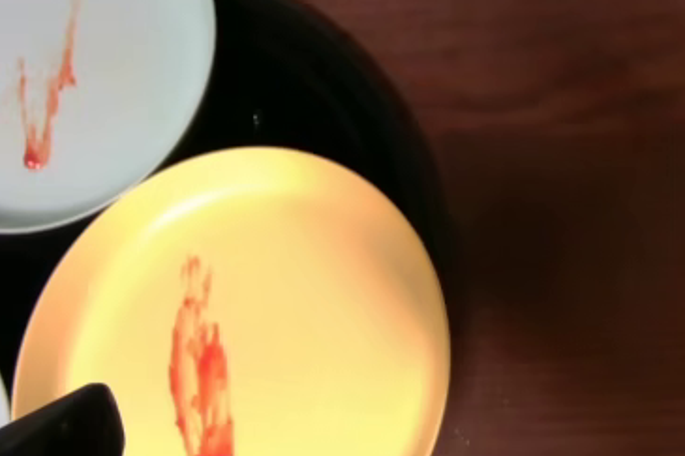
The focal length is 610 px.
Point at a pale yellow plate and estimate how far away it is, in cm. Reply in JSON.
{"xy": [325, 304], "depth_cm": 26.3}
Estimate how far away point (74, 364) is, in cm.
26.3
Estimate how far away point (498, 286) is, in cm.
27.9
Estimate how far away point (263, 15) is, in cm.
31.3
